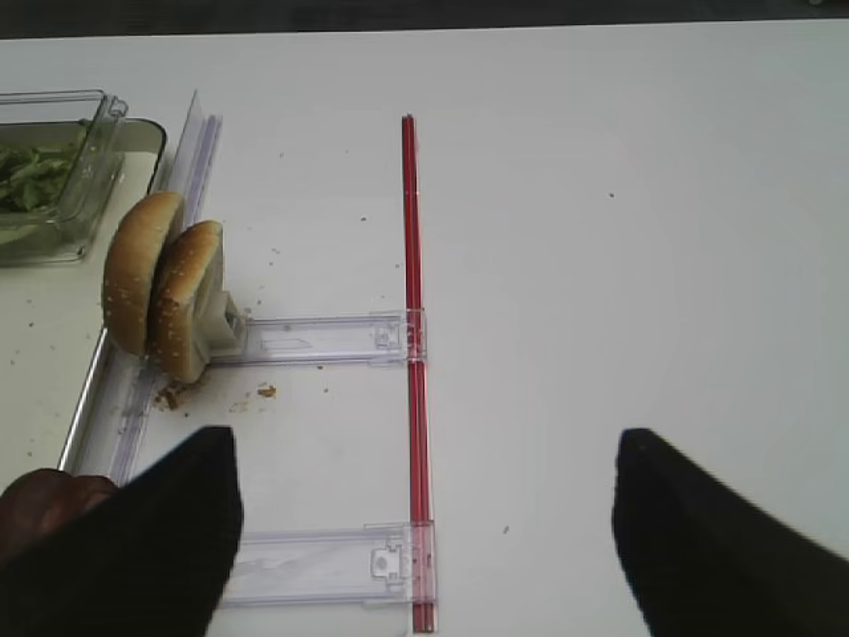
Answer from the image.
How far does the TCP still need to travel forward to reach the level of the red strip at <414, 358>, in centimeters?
26.3 cm.
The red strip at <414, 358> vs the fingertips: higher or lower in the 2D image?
Higher.
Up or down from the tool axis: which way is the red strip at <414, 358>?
Down.
